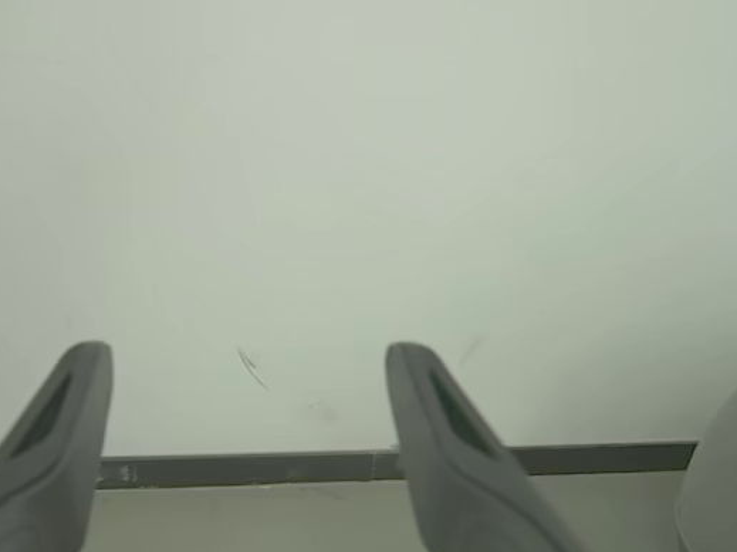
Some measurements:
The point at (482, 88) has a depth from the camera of 756 millimeters.
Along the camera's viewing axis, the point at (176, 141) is 715 millimeters out.
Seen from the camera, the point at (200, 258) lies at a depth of 769 millimeters.
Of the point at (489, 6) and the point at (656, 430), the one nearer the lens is the point at (489, 6).
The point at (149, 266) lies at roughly 759 millimeters from the camera.
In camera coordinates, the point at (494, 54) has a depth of 744 millimeters.
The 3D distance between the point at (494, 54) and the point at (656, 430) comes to 564 millimeters.
